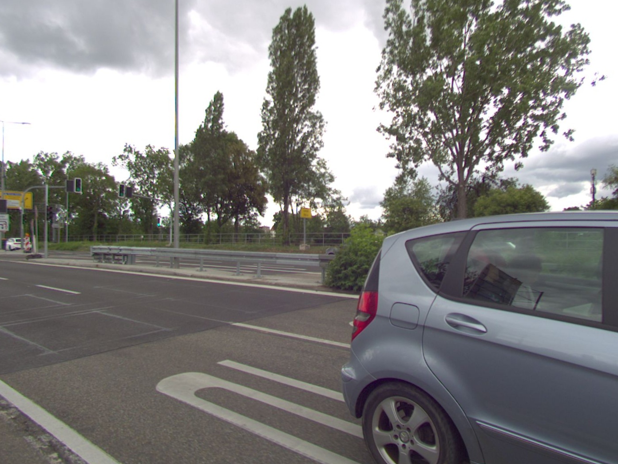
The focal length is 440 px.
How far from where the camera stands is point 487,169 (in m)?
36.2

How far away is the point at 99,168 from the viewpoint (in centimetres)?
7673

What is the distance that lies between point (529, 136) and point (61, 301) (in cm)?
3021

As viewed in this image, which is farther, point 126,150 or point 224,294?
point 126,150

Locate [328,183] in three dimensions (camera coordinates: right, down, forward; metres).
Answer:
(2.01, -4.89, 45.61)

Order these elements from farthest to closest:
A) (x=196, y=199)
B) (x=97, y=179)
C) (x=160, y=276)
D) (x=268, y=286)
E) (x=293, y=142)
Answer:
1. (x=97, y=179)
2. (x=196, y=199)
3. (x=293, y=142)
4. (x=160, y=276)
5. (x=268, y=286)

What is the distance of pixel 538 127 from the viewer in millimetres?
26527

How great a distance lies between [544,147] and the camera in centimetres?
3133

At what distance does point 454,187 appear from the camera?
37.9m

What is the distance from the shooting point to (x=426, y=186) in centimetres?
4120

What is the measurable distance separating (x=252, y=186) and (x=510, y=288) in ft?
156

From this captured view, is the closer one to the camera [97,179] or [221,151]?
[221,151]

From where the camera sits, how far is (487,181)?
36.0m

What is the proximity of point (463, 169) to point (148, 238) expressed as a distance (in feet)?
159

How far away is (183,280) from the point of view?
1403 centimetres

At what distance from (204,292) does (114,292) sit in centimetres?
237

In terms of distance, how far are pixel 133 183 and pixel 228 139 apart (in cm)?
2137

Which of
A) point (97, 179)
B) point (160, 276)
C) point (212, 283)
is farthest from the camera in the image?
point (97, 179)

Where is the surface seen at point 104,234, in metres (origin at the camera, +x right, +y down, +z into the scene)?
(-35.99, 0.39, 78.18)

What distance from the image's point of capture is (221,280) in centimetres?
1347

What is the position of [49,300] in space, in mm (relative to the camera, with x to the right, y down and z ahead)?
(-6075, 1554, 10447)

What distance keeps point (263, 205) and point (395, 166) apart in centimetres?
1955

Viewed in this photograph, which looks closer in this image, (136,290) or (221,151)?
(136,290)
